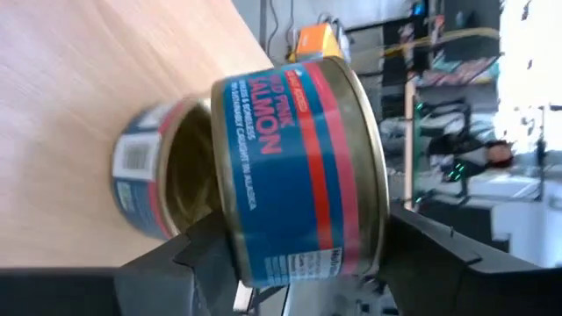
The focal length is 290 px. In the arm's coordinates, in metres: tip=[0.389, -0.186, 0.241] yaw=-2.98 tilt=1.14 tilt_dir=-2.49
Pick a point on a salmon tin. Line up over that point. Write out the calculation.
Salmon tin: pixel (299, 167)
Going straight down, the gripper lands at: (213, 202)
Error right in the image ≈ -0.032 m (measured parallel to the ground, though from here the point appears right of the landing spot)
Error up in the image ≈ 0.013 m
Image right, in the arm's axes = (cos(yaw), sin(yaw)) = (cos(-2.98), sin(-2.98)) = (-0.987, -0.161)
Image up, in the arm's axes = (-sin(yaw), cos(yaw)) = (0.161, -0.987)
Move = error right × image right + error up × image up = -0.032 × (-0.987, -0.161) + 0.013 × (0.161, -0.987) = (0.034, -0.008) m
Goal = tip + move = (0.389, -0.186) + (0.034, -0.008) = (0.423, -0.194) m
Length of the move = √(0.034² + (-0.008)²) = 0.035 m
Already lined up (within 0.02 m)? 0.035 ≥ 0.02, so no
